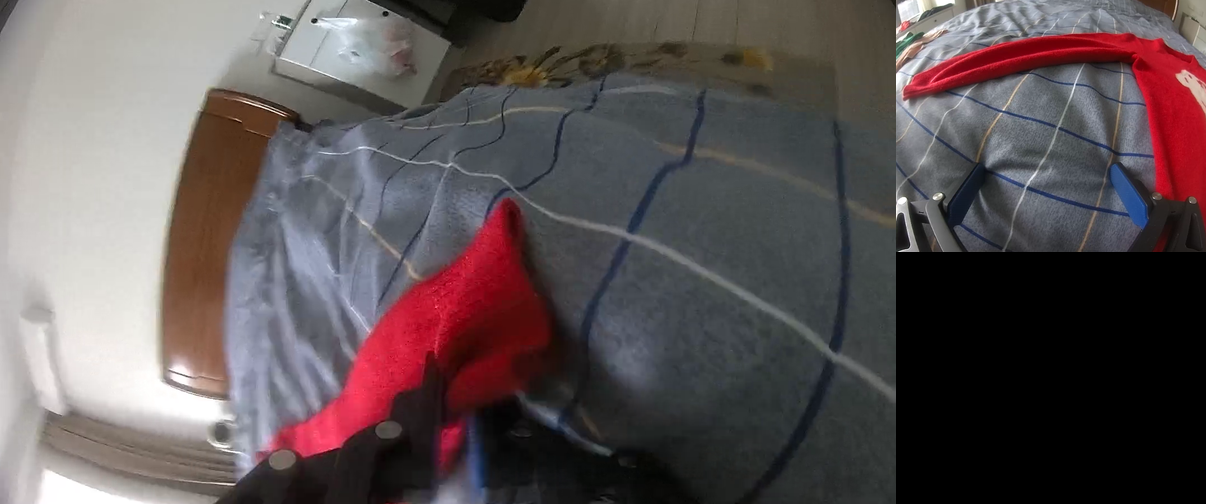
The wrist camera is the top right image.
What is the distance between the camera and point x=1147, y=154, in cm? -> 9.6 centimetres
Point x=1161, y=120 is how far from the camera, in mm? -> 106 millimetres
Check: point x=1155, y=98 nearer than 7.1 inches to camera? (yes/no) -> yes
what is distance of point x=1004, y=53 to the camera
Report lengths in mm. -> 156 millimetres
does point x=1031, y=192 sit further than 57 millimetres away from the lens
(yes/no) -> yes
